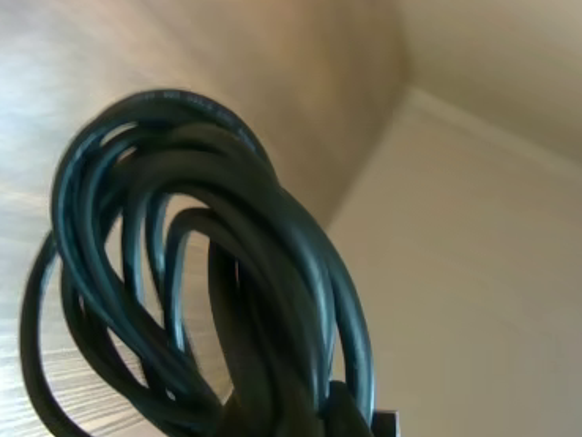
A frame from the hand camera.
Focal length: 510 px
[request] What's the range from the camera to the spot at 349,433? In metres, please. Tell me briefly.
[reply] The spot at 349,433 sits 0.071 metres from the camera.
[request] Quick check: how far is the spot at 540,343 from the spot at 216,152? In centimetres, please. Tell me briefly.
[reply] distance from the spot at 540,343 to the spot at 216,152 is roughly 83.9 centimetres
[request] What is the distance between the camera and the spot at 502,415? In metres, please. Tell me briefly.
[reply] In this image, the depth of the spot at 502,415 is roughly 0.801 metres.
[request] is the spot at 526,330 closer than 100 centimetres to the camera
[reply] Yes.
